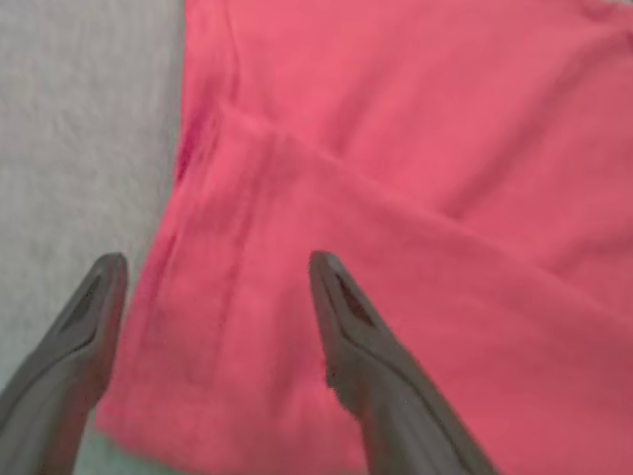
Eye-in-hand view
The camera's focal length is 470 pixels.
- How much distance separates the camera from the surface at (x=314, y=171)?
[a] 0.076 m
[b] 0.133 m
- b
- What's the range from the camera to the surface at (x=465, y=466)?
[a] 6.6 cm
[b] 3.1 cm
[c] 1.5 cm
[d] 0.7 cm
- a
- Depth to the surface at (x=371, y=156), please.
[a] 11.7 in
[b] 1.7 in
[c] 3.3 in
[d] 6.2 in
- d
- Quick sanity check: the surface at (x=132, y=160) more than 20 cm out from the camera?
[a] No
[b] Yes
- a
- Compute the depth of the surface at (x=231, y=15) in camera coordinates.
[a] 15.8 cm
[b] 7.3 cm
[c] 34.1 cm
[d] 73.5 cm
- a
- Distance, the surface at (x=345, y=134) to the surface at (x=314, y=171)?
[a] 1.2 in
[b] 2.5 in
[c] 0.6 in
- a
